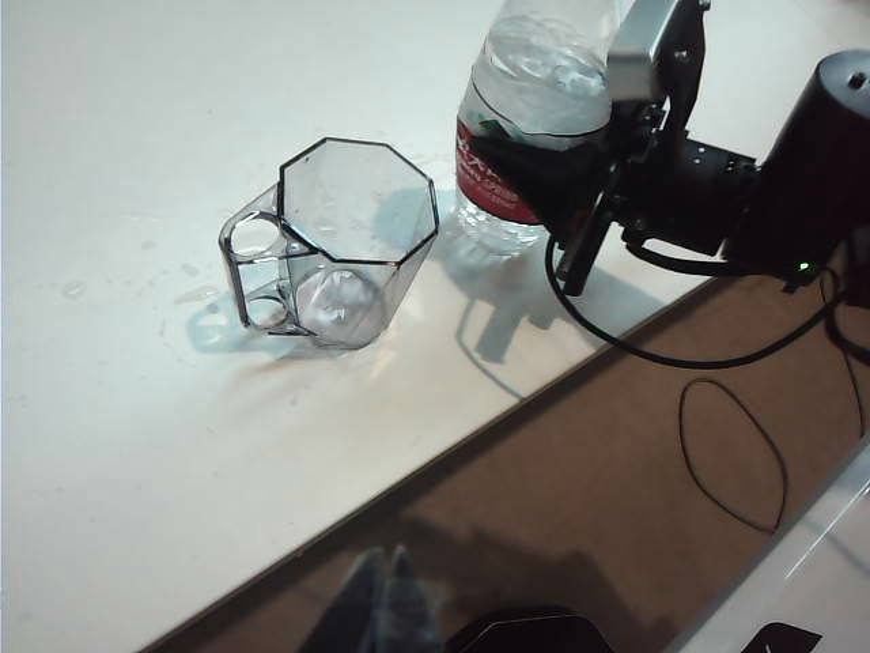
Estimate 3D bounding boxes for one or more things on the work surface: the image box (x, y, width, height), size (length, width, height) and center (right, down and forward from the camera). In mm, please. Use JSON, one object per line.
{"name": "clear plastic cup", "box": [219, 137, 220, 211], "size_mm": [104, 87, 102], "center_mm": [-61, -45, 352]}

